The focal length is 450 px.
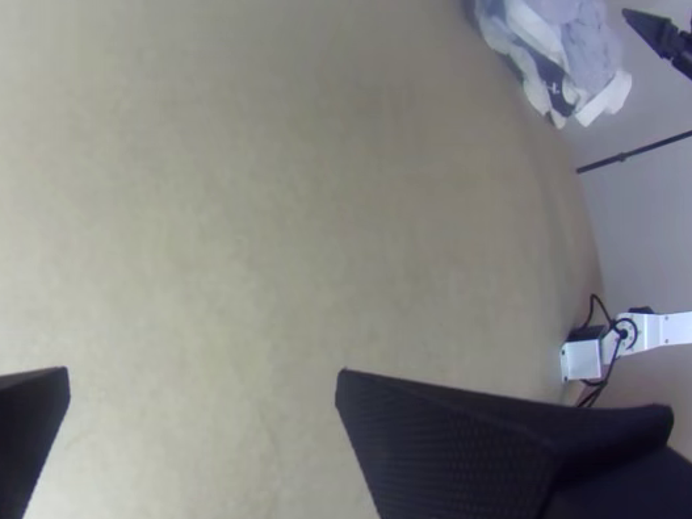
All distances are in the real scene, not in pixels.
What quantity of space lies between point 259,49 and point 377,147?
129 millimetres

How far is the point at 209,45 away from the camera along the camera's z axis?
0.948 ft

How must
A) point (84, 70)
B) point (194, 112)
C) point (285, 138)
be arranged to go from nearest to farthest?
1. point (84, 70)
2. point (194, 112)
3. point (285, 138)

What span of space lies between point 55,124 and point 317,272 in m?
0.19

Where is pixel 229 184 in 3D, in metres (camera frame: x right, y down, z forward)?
(-0.073, -0.048, 0.277)

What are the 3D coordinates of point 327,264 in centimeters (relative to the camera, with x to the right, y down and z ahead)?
(-1.3, 0.4, 31.9)

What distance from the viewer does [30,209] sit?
192 millimetres

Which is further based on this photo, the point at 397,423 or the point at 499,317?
the point at 499,317

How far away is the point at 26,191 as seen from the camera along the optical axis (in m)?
0.19

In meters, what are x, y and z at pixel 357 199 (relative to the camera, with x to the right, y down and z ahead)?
(0.010, -0.046, 0.353)

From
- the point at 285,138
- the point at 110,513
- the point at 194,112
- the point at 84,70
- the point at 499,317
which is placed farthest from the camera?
the point at 499,317

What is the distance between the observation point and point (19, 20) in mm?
198

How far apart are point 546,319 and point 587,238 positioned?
0.988 ft

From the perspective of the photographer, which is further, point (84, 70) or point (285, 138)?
point (285, 138)

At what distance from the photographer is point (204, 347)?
0.25 meters

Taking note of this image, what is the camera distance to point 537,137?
682mm

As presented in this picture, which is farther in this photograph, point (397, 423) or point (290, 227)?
point (290, 227)

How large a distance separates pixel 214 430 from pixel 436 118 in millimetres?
376

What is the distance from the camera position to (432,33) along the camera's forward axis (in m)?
0.52

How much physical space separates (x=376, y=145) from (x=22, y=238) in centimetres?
28.7

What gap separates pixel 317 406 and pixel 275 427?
3.5cm

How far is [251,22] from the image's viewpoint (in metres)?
0.32

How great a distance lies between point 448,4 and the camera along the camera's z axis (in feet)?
1.93
